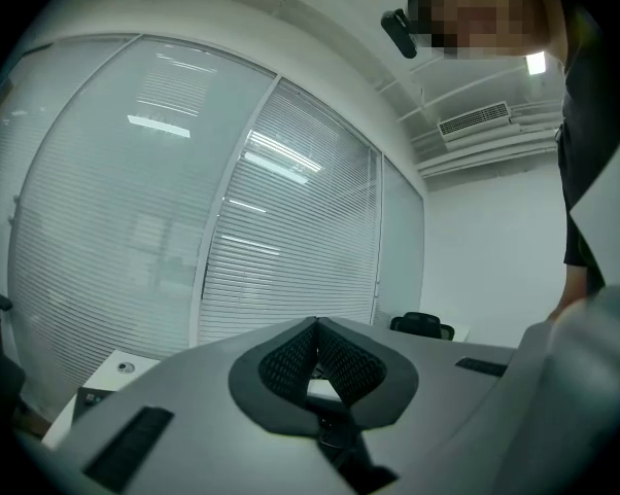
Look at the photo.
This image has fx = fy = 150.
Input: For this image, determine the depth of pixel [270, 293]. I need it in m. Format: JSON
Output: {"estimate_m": 0.641}
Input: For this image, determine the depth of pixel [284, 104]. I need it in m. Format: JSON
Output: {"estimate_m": 0.687}
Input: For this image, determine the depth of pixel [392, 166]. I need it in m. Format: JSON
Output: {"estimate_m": 1.265}
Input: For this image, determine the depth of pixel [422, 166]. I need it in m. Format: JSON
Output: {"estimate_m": 1.562}
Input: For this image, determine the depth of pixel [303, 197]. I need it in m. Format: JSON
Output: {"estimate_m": 0.743}
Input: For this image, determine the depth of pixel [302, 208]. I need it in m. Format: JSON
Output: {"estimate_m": 0.739}
